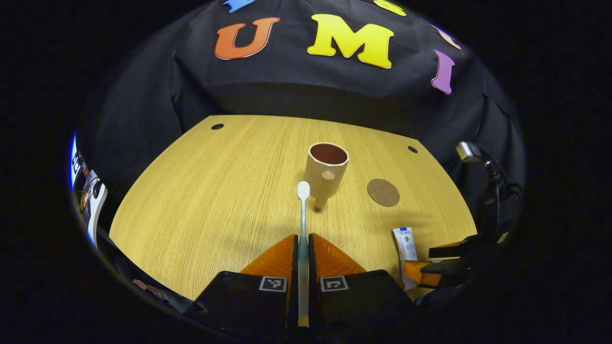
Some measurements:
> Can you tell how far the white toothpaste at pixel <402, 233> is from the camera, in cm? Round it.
I'd say 23 cm.
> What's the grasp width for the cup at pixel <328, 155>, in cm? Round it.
Approximately 6 cm.
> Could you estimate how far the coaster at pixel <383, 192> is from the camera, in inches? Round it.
That's 13 in.
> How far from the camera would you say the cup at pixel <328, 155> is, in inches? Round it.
Approximately 11 in.
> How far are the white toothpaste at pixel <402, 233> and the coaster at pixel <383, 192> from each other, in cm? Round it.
I get 12 cm.
